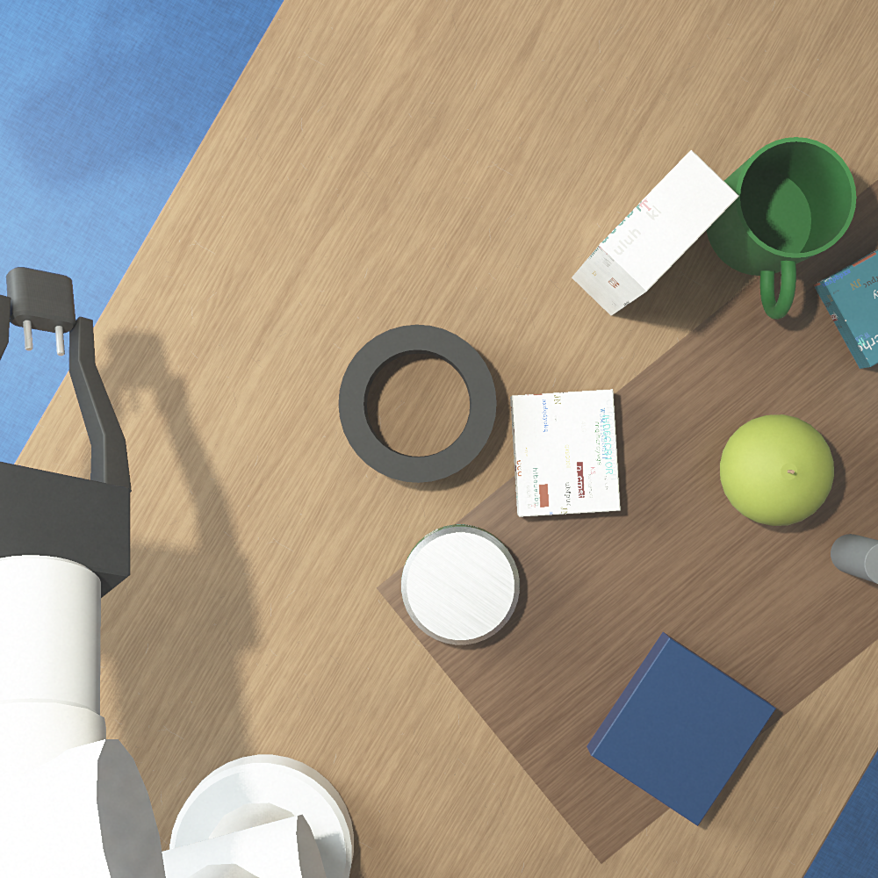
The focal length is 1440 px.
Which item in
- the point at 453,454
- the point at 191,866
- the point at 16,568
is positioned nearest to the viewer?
the point at 16,568

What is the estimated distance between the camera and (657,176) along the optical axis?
1063mm

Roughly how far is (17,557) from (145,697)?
1.226ft

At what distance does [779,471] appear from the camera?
99.1 centimetres

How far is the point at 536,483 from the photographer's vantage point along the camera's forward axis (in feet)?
3.388

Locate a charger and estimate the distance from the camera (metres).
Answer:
(41, 304), 0.813 metres

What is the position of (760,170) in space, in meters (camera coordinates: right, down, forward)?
(0.237, -0.197, 1.059)

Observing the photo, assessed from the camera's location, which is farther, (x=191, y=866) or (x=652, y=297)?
(x=652, y=297)

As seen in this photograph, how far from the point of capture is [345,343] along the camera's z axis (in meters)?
1.064

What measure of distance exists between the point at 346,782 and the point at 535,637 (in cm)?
17.6

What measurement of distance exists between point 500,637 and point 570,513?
0.361 feet

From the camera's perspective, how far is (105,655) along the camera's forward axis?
106.4cm

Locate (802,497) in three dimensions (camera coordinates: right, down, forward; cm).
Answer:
(25.1, 4.0, 99.5)

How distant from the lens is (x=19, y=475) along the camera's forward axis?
2.424ft

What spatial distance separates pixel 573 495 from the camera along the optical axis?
1.033 meters

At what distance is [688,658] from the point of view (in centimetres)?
103.2

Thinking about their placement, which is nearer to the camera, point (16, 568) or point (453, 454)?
point (16, 568)

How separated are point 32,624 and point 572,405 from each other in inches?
18.05
